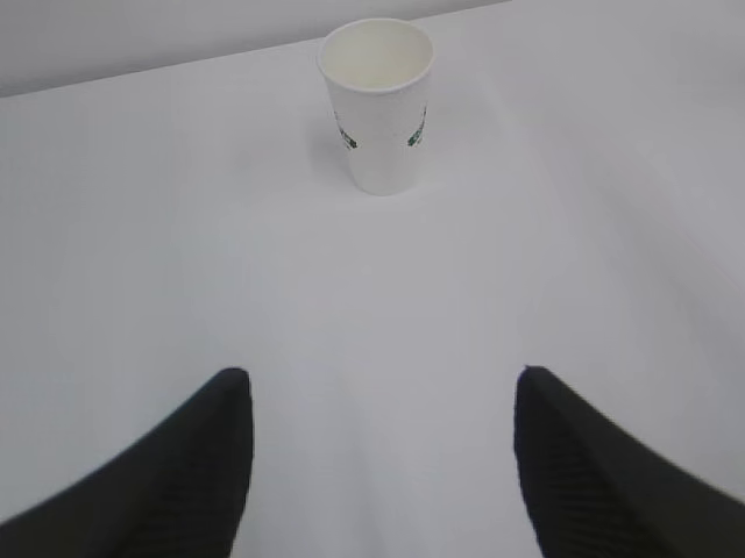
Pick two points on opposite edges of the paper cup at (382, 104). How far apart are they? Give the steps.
Physical span ≈ 7.1 cm
Opposite edges: (335, 119), (427, 91)
Span in pixels = √((427 - 335)² + (119 - 91)²) = 96 px
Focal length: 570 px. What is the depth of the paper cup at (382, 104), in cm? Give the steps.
Distance = focal length × physical span / span in pixels = 570 × 7.1 / 96 = 42.2 cm
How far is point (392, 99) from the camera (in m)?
0.389
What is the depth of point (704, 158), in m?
0.479
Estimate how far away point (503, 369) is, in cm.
37.8
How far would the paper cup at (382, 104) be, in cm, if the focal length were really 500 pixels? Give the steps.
Distance = focal length × physical span / span in pixels = 500 × 7.1 / 96 = 37.0 cm
